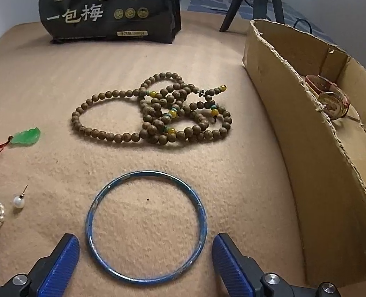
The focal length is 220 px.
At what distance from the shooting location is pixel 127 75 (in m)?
0.220

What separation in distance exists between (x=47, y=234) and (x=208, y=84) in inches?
7.65

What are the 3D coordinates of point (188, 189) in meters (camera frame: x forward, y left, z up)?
(0.132, -0.004, -0.025)

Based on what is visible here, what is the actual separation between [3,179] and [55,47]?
27.1 centimetres

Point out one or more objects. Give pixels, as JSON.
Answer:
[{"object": "blue bangle", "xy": [146, 226]}, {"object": "cardboard box", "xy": [336, 163]}, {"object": "watch", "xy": [327, 95]}]

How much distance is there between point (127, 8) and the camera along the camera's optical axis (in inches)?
10.11

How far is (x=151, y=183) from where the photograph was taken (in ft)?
0.440

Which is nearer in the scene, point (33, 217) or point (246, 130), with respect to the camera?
point (33, 217)

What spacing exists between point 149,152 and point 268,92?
0.117 meters

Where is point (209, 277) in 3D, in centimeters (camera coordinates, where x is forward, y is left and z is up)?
(10.0, -1.6, -6.7)

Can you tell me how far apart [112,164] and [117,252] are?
0.061m

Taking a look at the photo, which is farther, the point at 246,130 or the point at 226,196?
the point at 246,130

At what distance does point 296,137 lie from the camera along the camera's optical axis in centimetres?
12.9

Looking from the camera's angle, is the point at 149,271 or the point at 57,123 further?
the point at 57,123

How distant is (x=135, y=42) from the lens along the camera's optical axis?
0.285 meters

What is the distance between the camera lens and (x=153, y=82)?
20.8 centimetres

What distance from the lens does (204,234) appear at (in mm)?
114

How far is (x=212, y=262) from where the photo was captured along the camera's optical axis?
10.5 cm
